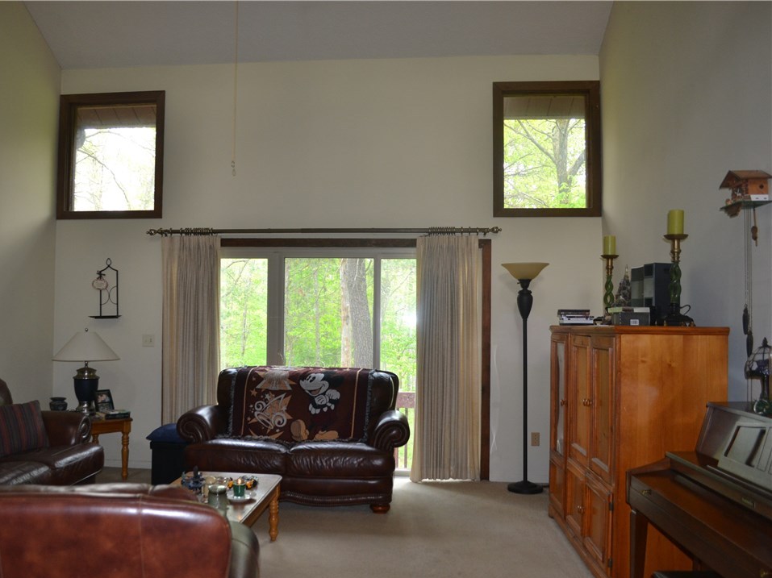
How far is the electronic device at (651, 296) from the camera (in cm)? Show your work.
Edge pixels: (654, 262), (652, 325)
Physical size ≈ 36.2 cm
Size in the image = √((654 - 652)² + (325 - 262)²) = 63 px
Focal length ≈ 660 px
Distance from the camera = focal length × physical size / size in the image = 660 × 36.2 / 63 = 379.2 cm
